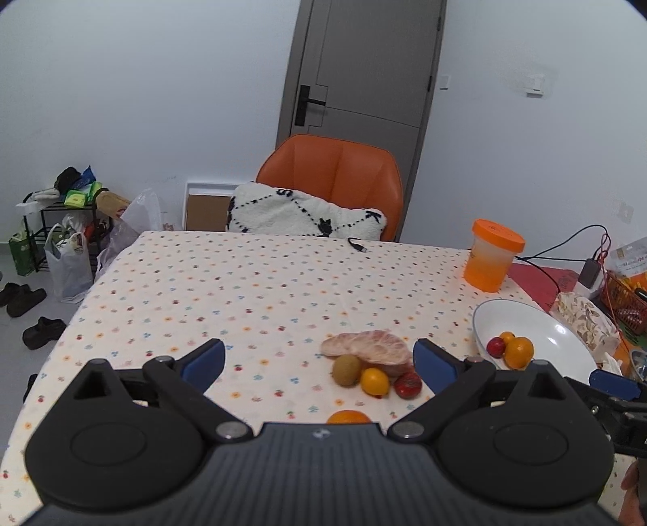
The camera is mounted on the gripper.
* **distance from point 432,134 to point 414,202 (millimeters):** 456
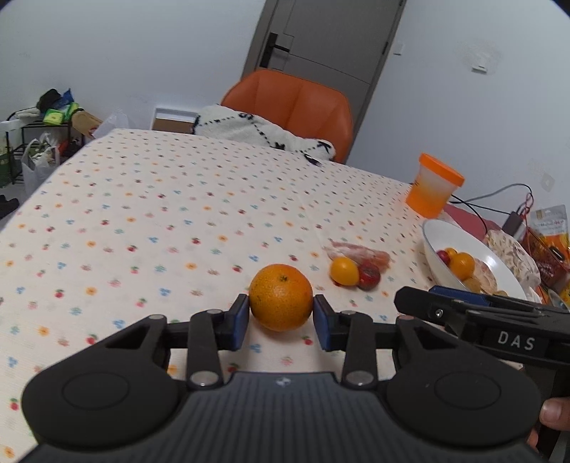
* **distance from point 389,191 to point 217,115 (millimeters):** 591
